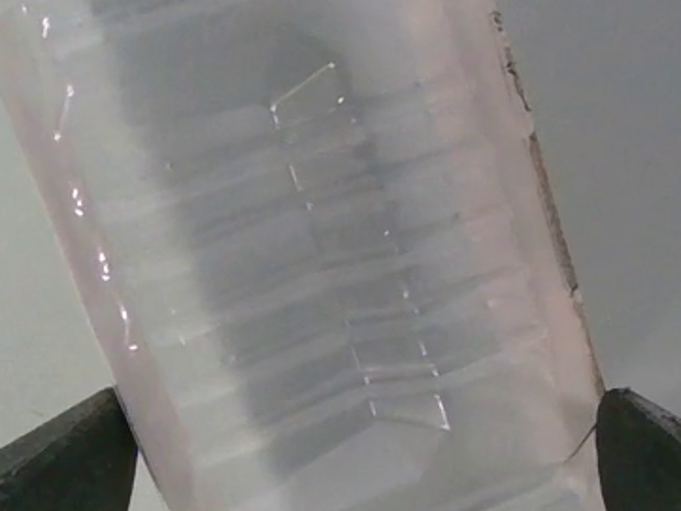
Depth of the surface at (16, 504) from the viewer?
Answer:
3.9 inches.
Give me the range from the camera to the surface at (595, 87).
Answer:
8.3 inches.
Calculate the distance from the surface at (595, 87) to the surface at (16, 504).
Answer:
6.7 inches.
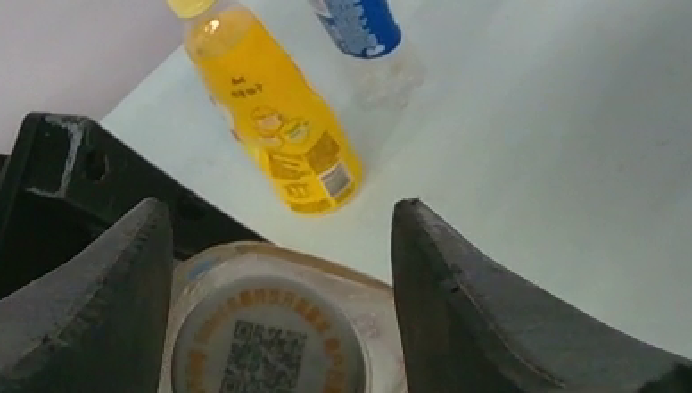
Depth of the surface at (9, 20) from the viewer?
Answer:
27.6 inches.
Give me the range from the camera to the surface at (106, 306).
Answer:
3.8 inches.
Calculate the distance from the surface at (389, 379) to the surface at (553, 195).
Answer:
16.1 inches.
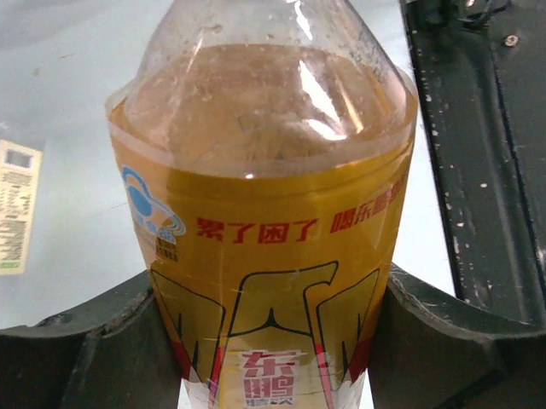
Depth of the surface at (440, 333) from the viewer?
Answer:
2.4 inches.
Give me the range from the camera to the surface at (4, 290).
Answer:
16.1 inches.
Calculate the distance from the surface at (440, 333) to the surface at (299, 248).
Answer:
1.1 inches.
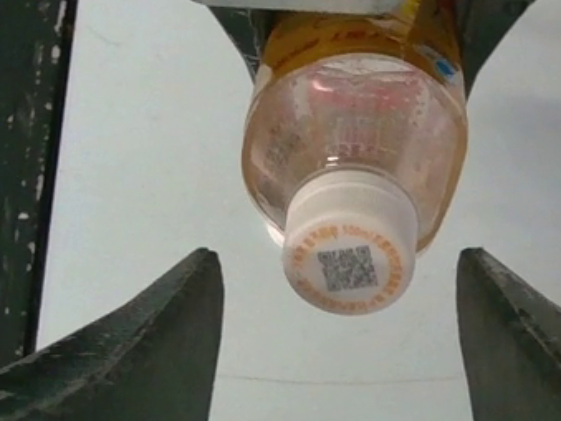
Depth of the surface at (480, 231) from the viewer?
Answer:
17.9 inches.
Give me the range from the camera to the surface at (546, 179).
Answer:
18.4 inches.
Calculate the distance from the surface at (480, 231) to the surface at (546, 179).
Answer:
2.5 inches.
